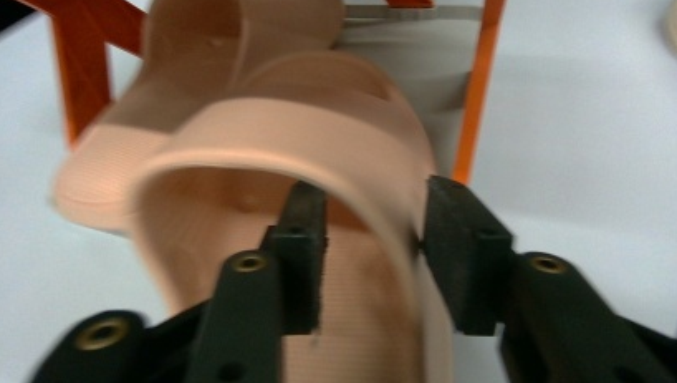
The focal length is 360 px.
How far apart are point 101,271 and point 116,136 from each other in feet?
0.243

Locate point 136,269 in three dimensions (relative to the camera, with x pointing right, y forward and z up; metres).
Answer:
(-0.107, 0.191, -0.041)

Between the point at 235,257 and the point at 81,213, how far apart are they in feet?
0.512

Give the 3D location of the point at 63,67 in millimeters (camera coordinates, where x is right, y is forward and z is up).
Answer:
(-165, 215, 75)

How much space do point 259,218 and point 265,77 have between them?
9.5cm

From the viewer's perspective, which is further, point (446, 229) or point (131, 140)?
point (131, 140)

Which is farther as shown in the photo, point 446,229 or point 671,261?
point 671,261

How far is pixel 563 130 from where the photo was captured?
0.207 m

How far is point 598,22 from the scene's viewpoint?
269 mm

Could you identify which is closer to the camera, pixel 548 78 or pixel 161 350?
pixel 161 350

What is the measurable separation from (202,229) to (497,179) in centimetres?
15.0

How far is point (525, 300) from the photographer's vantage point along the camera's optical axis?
0.206ft

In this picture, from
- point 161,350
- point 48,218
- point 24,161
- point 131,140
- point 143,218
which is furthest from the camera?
point 24,161

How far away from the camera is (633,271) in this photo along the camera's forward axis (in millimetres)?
153

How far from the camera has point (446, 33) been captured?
0.284 metres

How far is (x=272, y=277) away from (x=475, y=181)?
0.511 feet

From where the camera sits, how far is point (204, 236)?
0.478ft

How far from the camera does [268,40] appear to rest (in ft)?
0.722

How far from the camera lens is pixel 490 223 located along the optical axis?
7.6 cm

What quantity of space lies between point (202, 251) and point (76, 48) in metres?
0.172

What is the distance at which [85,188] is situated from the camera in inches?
7.24

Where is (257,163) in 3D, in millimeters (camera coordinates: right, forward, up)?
(-21, 93, 7)

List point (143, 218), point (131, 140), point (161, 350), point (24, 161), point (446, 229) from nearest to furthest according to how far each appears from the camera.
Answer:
point (161, 350)
point (446, 229)
point (143, 218)
point (131, 140)
point (24, 161)
